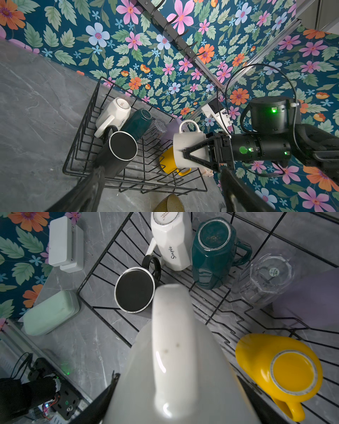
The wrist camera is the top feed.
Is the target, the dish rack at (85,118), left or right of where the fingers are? Left, no doubt.
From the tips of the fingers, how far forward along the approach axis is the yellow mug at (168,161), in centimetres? Estimated 26.1 centimetres.
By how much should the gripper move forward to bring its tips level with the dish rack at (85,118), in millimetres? Close to 182 millimetres.
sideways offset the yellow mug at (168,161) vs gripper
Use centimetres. 2.5 centimetres to the right, approximately.
